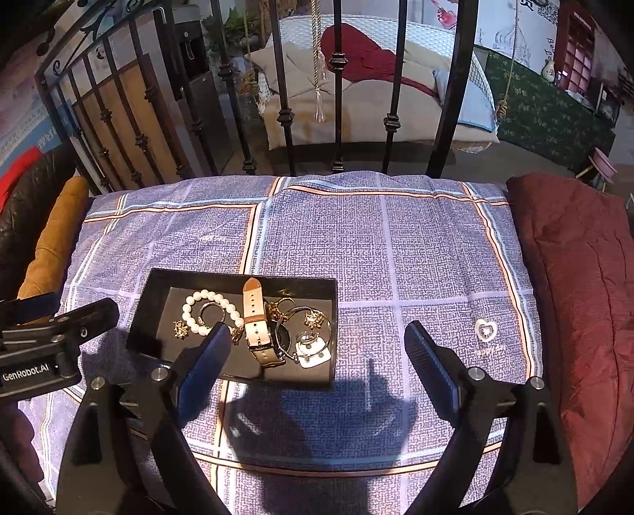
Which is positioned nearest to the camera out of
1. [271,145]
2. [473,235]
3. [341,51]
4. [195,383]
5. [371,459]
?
[195,383]

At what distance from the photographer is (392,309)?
229 mm

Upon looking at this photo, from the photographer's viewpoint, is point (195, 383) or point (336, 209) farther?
point (336, 209)

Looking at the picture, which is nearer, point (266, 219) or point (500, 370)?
point (500, 370)

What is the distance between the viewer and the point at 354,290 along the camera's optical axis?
24.6 cm

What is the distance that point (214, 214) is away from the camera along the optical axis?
0.32m

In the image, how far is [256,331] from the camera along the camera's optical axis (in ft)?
0.56

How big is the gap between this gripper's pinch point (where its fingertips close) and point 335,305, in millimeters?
72

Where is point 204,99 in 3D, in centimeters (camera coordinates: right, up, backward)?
(-52.2, 73.4, -88.1)

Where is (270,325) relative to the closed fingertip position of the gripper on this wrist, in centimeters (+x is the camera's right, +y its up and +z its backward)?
(-4.4, -2.9, -9.3)

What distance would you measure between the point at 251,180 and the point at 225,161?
1016mm

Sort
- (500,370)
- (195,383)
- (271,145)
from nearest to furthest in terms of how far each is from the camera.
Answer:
1. (195,383)
2. (500,370)
3. (271,145)

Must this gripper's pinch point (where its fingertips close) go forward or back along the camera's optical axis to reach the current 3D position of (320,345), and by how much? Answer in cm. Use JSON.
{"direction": "forward", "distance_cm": 8.2}

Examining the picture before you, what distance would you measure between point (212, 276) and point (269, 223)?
0.349 feet

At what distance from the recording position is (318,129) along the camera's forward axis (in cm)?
88.5

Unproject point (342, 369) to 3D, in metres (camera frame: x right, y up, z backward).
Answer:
(0.025, -0.102, -0.202)

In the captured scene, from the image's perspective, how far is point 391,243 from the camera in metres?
0.27

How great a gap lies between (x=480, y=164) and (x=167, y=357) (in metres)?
1.68

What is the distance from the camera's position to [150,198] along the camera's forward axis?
0.34 meters

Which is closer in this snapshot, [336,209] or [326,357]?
[326,357]

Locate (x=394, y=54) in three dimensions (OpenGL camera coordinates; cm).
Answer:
(42.2, 108.7, -92.4)

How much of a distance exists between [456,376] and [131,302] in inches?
13.01

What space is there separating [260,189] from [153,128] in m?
0.47

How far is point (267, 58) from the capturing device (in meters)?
0.81

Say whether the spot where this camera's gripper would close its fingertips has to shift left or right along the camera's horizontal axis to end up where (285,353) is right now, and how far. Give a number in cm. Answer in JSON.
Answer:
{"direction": "left", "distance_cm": 2.8}

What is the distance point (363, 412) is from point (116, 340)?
284mm

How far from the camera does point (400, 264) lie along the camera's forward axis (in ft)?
0.85
